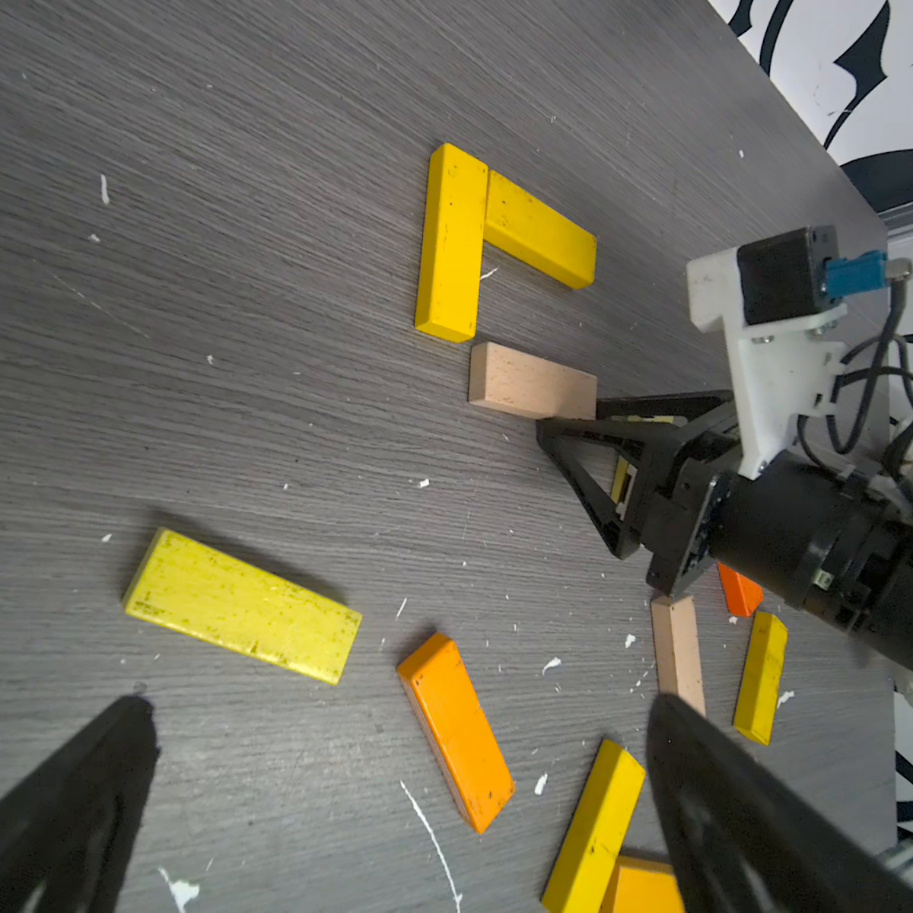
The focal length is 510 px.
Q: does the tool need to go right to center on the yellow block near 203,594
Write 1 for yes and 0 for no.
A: 0
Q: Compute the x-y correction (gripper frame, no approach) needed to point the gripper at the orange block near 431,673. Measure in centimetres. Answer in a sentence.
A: Go 2.1 cm right and 10.6 cm down.
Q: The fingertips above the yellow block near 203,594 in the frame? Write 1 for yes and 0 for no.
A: 0.
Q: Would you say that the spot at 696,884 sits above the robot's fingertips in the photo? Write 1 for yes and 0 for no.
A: 0.
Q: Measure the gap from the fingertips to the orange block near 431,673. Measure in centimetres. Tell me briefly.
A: roughly 14.7 cm
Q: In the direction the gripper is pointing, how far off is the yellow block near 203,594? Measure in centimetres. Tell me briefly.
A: About 7.7 cm.
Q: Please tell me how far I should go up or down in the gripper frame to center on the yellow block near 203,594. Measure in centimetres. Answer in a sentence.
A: Move 4.1 cm down.
